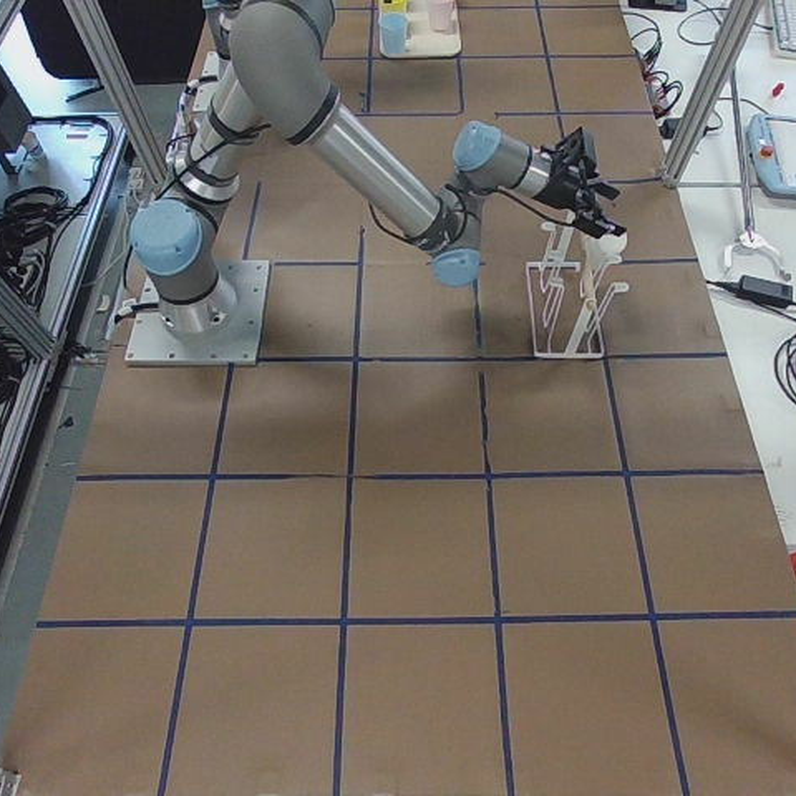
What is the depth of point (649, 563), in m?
0.98
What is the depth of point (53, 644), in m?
0.93
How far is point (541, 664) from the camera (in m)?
0.91
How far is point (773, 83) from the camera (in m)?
1.70
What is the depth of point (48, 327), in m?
2.01
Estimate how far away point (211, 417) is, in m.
1.12
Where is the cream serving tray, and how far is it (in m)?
(425, 40), 1.687 m
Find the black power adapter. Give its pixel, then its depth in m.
(763, 289), 1.325 m
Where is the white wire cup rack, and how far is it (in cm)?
(564, 322), 121.2 cm
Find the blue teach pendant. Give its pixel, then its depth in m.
(786, 156), 1.519 m
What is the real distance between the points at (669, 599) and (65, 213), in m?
2.37
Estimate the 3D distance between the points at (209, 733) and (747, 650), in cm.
79.7
